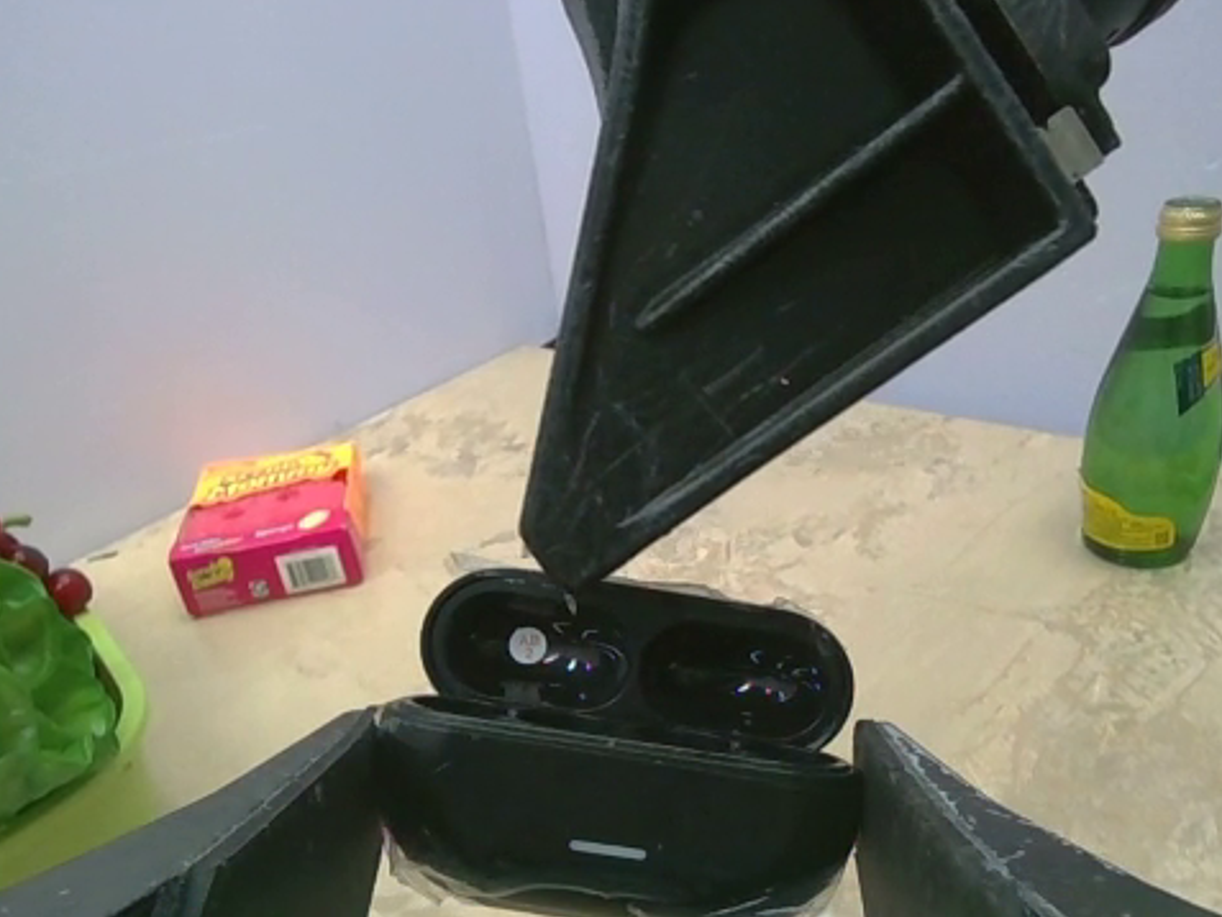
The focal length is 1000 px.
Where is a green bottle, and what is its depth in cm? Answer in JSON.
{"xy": [1156, 431], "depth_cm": 50.1}
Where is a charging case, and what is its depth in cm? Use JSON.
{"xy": [611, 759], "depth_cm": 12.7}
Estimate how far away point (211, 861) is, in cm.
9.1
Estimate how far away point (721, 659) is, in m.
0.13
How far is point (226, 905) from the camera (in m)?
0.09
